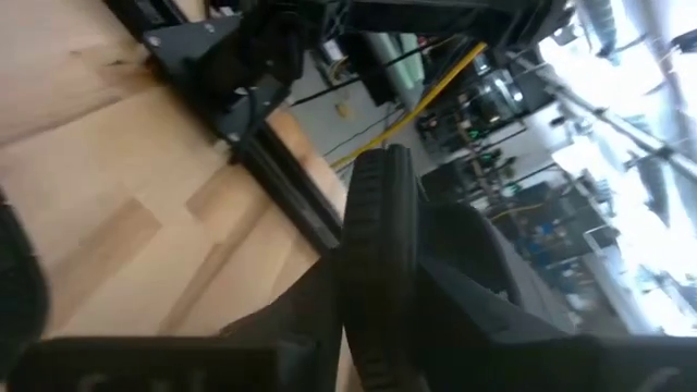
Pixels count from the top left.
distance from camera to pixel 636,258: 4.04 m
closest between pixel 276,215 and pixel 631,166: pixel 276,215
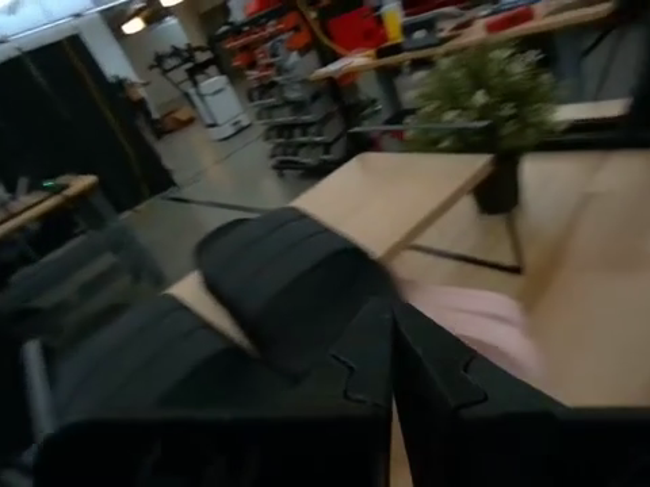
distance from camera to pixel 174,194: 4.67 m
closest between pixel 539,192 and pixel 152,41: pixel 539,192
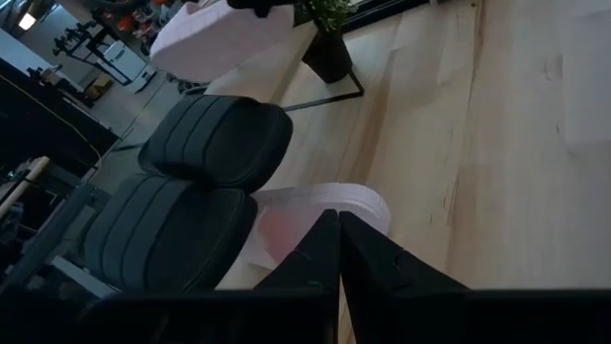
distance from camera to pixel 46,291: 2.08 m
closest between pixel 553,179 and pixel 262,61: pixel 553,179
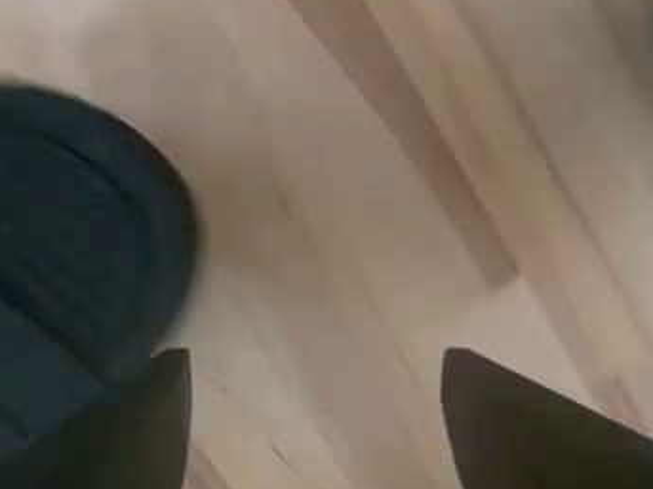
distance from camera to pixel 469,204: 0.22 m
